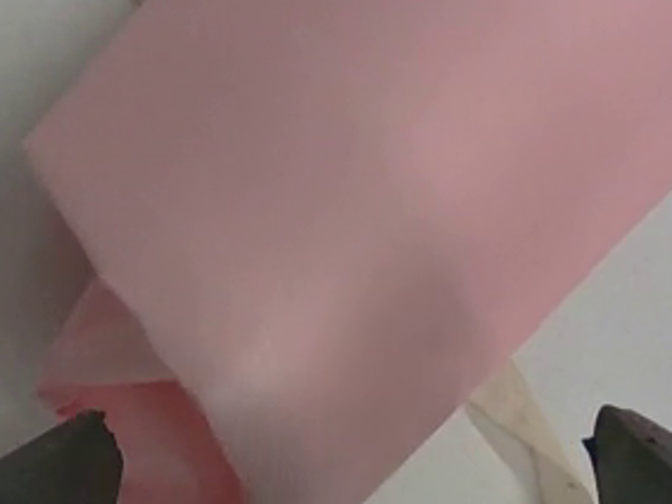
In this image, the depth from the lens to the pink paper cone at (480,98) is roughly 6.6 inches.
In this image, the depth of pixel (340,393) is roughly 6.4 inches.
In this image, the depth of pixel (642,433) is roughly 5.0 inches.
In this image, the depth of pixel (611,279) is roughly 10.8 inches.
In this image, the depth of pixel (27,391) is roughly 6.8 inches.
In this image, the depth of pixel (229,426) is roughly 5.9 inches.
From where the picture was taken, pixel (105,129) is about 6.4 inches away.
